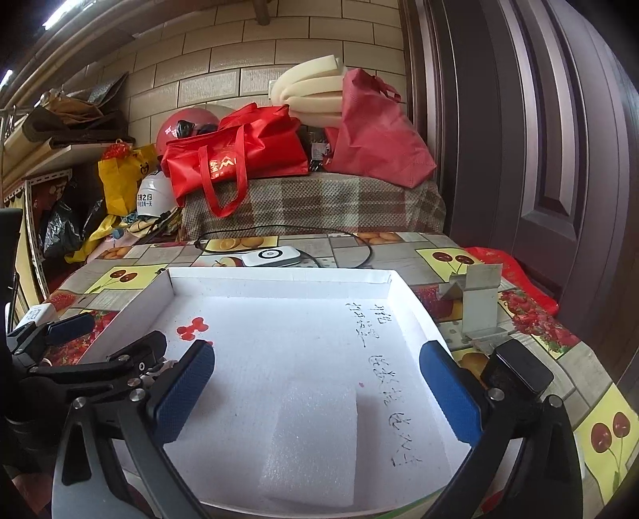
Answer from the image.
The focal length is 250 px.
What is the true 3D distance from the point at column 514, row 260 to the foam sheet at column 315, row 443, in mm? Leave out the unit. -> 711
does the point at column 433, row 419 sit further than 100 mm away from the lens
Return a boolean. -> True
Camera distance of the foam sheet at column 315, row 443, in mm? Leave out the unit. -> 121
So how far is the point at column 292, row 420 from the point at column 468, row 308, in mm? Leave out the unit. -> 218
